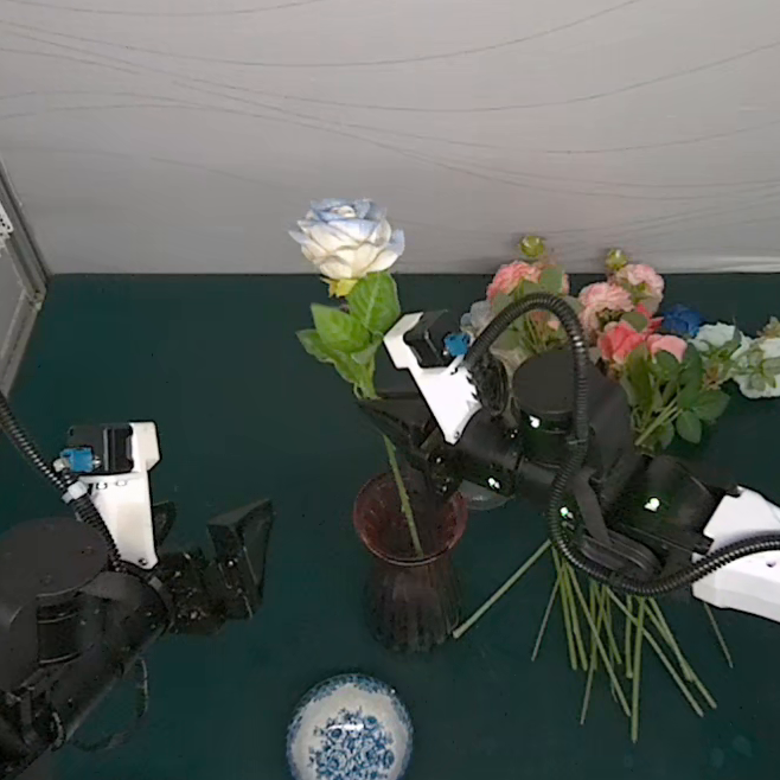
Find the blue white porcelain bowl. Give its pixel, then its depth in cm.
(349, 740), 82.9 cm
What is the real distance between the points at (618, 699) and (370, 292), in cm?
50.2
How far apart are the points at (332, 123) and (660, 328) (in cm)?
49.6
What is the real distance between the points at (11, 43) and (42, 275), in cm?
36.4
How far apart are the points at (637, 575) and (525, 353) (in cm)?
54.1
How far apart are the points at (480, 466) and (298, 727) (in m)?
0.36
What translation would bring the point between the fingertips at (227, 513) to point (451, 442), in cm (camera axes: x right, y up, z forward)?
16.6, 5.5, -1.7
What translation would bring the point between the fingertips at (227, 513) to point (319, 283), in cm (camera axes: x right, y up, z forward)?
7.0, 17.0, -1.4
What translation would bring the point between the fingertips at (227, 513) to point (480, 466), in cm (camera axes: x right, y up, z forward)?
18.7, 3.9, -2.6
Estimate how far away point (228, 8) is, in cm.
97.1
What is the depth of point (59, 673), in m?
0.47
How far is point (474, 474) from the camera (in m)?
0.62
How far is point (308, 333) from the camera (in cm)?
66.8
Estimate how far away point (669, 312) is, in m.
1.14
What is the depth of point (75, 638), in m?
0.45
